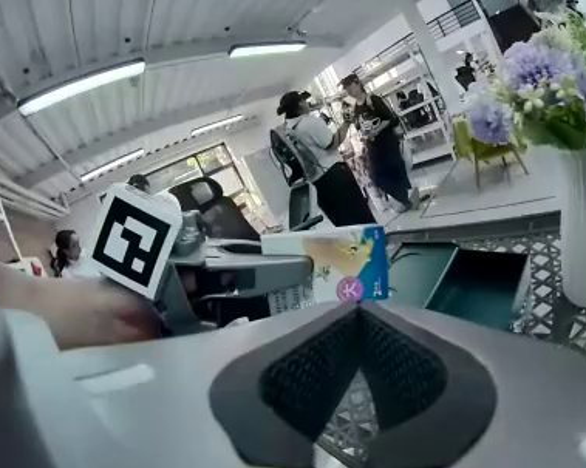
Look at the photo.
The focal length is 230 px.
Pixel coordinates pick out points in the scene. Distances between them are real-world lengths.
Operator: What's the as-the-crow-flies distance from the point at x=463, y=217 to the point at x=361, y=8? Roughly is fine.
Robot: 3.4 meters
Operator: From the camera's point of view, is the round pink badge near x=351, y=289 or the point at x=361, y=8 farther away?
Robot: the point at x=361, y=8
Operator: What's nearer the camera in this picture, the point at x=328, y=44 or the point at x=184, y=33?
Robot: the point at x=184, y=33
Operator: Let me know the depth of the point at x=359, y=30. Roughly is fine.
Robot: 3.0 meters
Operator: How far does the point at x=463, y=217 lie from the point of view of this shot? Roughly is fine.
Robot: 1.6 meters
